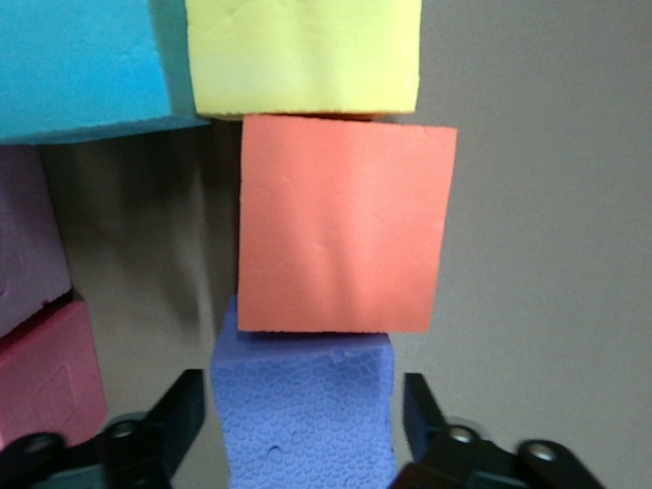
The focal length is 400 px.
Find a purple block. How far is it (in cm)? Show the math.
Location: (304, 413)
Edge pixels: (213, 393), (391, 393)
Size in pixels = 391 − 213 = 178 px
Physical size ≈ 5.6 cm
Distance = focal length × physical size ÷ size in pixels = 400 × 5.6 ÷ 178 = 12.6 cm
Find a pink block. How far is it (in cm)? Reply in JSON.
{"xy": [46, 372], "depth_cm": 14.1}
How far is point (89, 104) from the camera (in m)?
0.096
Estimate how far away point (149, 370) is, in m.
0.181
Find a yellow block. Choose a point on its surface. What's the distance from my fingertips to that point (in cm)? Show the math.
Where the fingertips would meet: at (304, 398), depth ≈ 16.4 cm
Yellow block: at (306, 56), depth ≈ 10.0 cm
Forward = object depth − fingertip depth = 10.0 − 16.4 = -6.4 cm
Right of the fingertips ≈ 0.4 cm
Down from the fingertips ≈ -11.1 cm
Distance = √(forward² + right² + down²) = √((-6.4)² + 0.4² + (-11.1)²) = 12.8 cm
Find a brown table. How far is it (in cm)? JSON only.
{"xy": [541, 204], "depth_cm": 17.8}
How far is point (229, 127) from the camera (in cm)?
15.6
